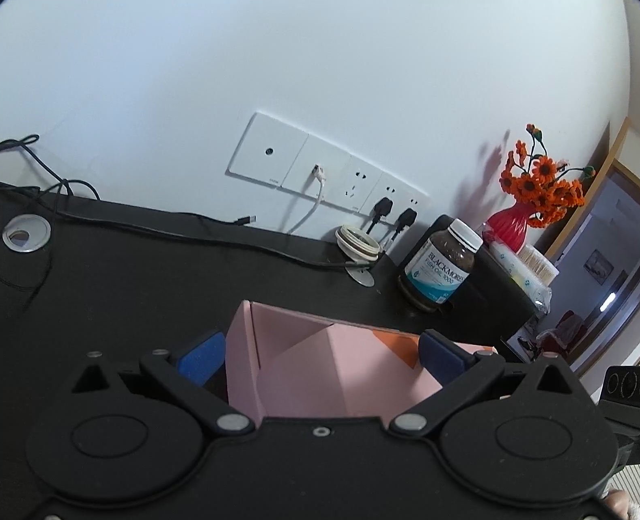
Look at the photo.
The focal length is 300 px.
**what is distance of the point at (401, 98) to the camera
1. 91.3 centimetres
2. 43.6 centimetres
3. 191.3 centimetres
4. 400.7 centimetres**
2

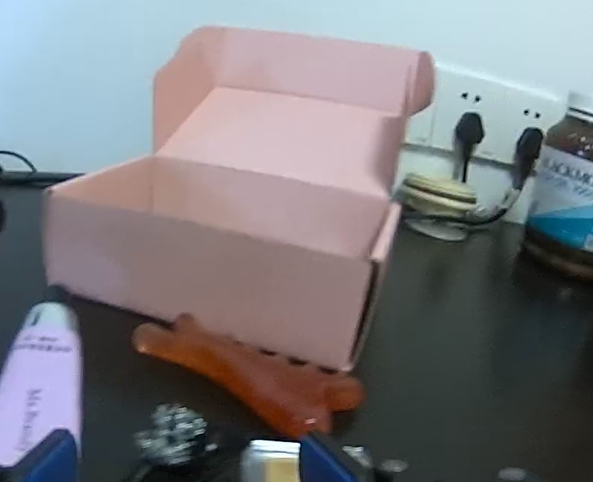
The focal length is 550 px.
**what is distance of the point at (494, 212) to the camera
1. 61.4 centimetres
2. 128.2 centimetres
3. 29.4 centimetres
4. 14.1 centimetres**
1

